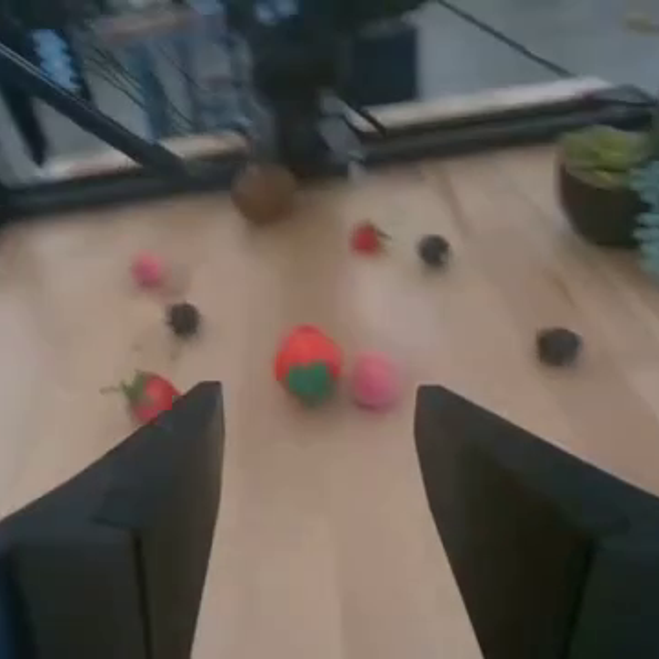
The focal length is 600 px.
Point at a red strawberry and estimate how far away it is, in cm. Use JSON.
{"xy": [308, 359], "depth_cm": 35.0}
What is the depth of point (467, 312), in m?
0.417
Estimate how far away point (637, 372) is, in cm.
34.8
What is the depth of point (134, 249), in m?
0.569
